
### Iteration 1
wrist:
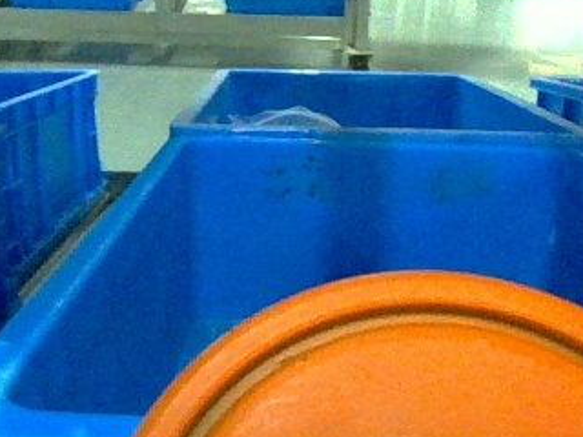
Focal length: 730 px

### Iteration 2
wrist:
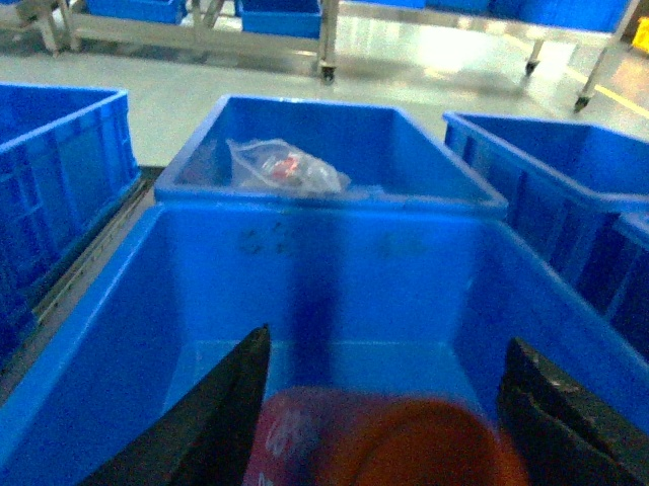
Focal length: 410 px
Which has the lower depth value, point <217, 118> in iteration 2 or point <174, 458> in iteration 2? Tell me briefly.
That would be point <174, 458> in iteration 2.
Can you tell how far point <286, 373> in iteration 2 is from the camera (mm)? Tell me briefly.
The depth is 401 millimetres.
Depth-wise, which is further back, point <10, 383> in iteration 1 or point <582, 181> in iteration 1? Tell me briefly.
Point <582, 181> in iteration 1, by depth.
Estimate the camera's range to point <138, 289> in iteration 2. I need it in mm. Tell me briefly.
About 288 millimetres from the camera.
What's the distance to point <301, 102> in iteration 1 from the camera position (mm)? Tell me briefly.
About 1046 millimetres from the camera.
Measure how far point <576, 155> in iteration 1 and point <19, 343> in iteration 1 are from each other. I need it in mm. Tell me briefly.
~468 millimetres
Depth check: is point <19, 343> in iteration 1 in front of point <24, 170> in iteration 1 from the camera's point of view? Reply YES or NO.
YES
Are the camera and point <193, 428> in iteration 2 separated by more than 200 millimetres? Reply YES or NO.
NO
